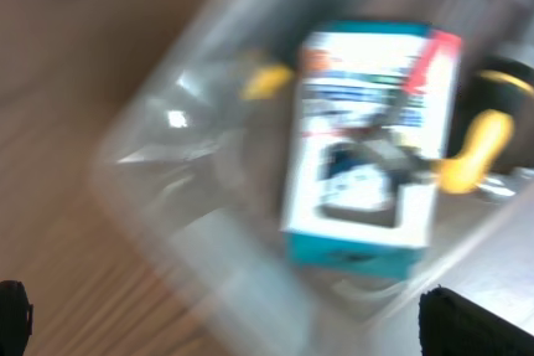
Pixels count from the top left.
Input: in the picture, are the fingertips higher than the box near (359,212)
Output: No.
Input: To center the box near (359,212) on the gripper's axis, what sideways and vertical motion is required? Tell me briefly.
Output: Move 7.9 cm to the right and 5.7 cm down.
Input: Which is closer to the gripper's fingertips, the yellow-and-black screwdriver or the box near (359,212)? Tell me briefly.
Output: The box is nearest.
